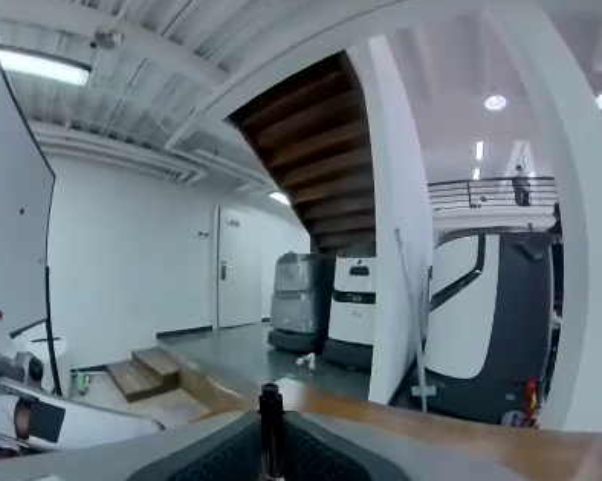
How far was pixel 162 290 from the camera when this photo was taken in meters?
2.594

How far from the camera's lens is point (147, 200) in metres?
2.617

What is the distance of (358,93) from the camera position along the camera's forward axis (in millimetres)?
1819

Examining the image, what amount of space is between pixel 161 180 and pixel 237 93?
1.704 metres

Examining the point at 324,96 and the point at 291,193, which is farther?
the point at 291,193

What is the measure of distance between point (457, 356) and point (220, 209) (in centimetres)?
341.3

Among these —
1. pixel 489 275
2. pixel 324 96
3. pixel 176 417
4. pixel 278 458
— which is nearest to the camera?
pixel 278 458

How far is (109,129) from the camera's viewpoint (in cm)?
209.0

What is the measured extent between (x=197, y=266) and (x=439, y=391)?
3.075 metres

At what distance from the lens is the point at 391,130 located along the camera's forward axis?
52.72 inches

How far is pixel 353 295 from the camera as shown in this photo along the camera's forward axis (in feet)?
5.942

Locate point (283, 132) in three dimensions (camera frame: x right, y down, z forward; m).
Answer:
(-0.152, -1.053, 2.218)

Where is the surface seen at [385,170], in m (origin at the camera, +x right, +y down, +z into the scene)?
(0.438, -0.372, 1.201)

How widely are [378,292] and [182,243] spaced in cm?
270.7

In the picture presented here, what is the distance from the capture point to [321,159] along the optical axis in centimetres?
243.7

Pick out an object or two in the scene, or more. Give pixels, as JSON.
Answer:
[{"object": "pen", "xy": [269, 468]}]

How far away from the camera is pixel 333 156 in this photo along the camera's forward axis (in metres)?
2.381

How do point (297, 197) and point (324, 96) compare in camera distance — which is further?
point (297, 197)
